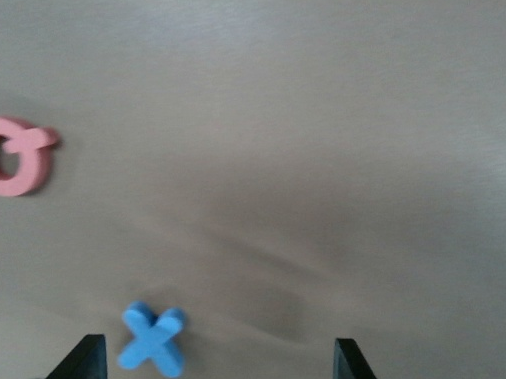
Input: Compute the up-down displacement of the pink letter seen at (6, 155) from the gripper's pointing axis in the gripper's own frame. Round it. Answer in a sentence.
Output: On the wrist cam picture, the pink letter seen at (6, 155) is away from where the fingers aim, vertically, by 8 cm up.
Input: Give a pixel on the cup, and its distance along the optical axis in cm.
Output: I don't see any cup in this image.
